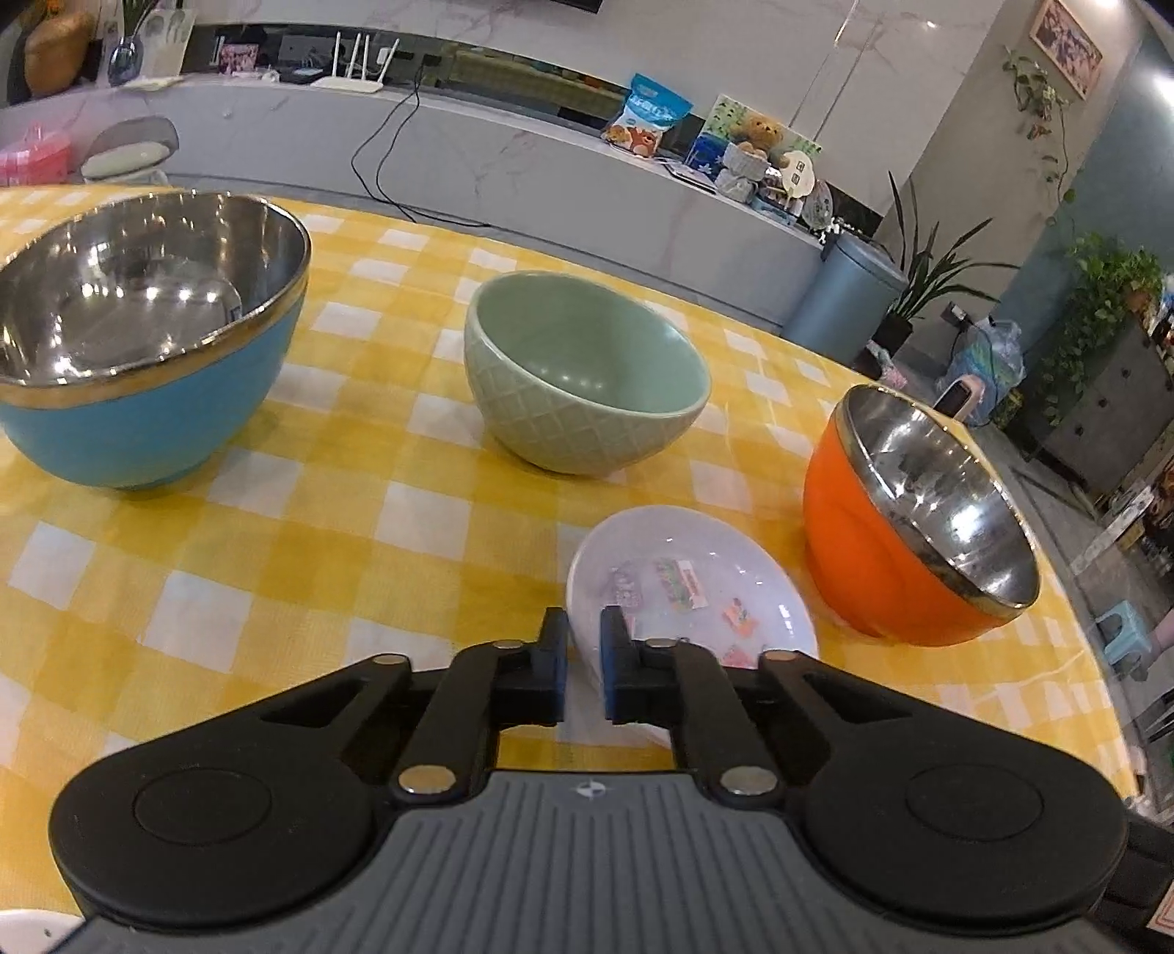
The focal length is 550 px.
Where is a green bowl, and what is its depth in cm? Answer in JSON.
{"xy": [613, 389], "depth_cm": 24.9}
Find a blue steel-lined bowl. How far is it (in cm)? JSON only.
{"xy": [148, 319], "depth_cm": 14.7}
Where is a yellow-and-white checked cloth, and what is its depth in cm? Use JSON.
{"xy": [360, 521], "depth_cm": 17.7}
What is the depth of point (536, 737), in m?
0.149
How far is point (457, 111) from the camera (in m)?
1.186
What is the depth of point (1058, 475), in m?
2.272
